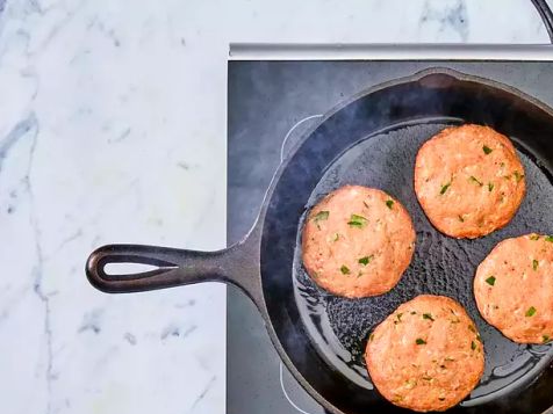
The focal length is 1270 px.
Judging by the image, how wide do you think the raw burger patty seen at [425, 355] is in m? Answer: About 0.092 m across.
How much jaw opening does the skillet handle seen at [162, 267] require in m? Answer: 0.030 m, roughly.
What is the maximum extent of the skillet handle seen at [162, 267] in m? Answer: That's around 0.113 m.
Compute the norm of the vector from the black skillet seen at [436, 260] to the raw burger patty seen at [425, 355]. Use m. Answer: About 0.089 m apart.
